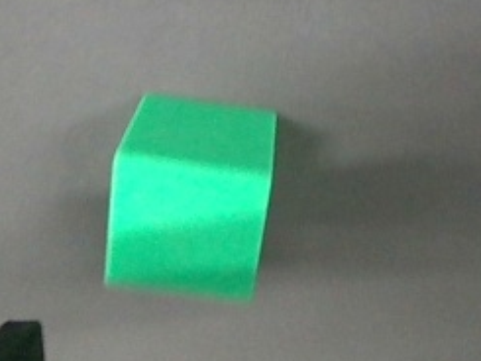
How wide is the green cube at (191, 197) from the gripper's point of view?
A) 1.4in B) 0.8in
A) 1.4in

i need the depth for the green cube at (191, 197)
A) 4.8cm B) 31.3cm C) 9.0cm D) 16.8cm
D) 16.8cm

